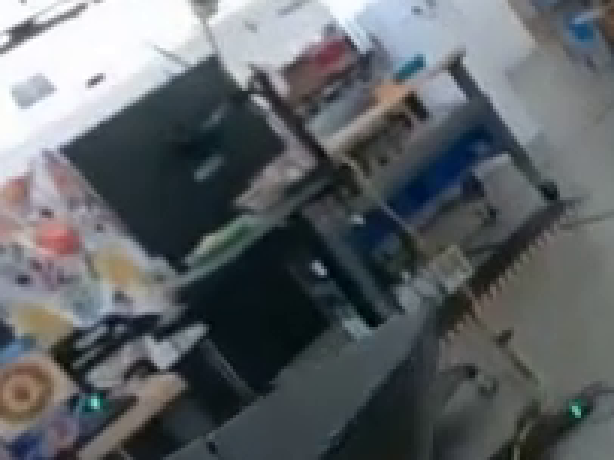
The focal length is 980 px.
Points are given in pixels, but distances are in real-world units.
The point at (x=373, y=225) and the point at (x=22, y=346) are 1.66 metres apart.
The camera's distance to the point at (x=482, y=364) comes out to 3.60 metres.
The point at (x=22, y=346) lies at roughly 2.71 metres from the camera.
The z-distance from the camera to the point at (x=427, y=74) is 4.92 metres.
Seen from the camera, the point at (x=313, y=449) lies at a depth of 0.08 metres.
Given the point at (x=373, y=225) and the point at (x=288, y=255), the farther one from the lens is the point at (x=373, y=225).
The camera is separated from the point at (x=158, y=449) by 3.01 metres.
